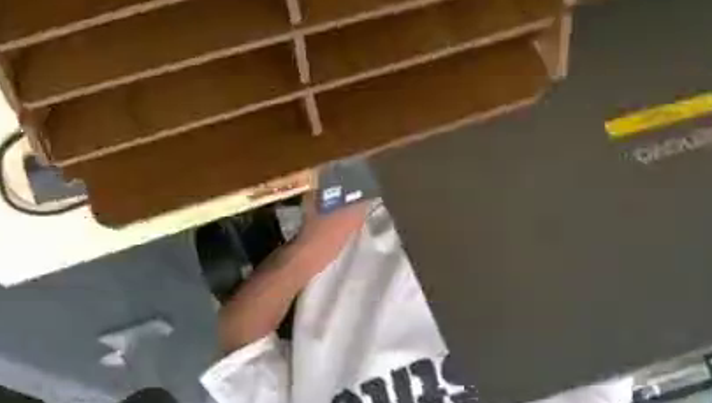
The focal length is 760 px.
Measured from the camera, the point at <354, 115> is 13.1 inches away.
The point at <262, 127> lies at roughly 13.0 inches from the camera.
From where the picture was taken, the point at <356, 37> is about 12.5 inches away.
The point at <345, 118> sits 13.1 inches from the camera.
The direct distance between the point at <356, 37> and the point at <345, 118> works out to 1.4 inches.
